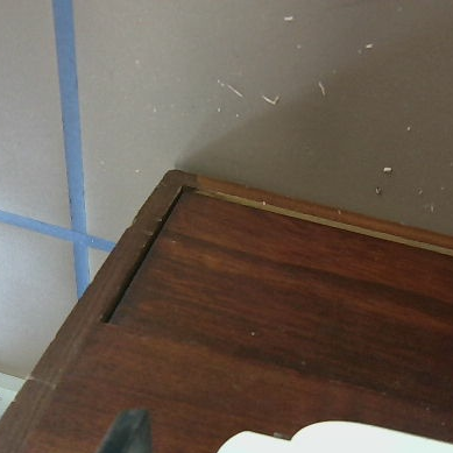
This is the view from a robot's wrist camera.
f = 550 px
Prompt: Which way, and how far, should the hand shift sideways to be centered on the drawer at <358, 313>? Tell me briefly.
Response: 24 mm right, more or less.

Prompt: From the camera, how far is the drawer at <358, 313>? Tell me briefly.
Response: I'd estimate 240 mm.

